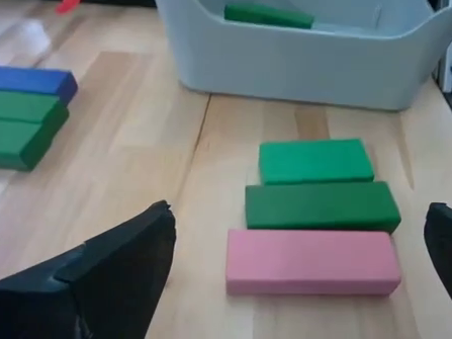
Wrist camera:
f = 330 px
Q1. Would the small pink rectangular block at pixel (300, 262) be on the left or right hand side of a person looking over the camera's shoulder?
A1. Right

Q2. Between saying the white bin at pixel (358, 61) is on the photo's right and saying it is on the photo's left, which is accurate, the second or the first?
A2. The first

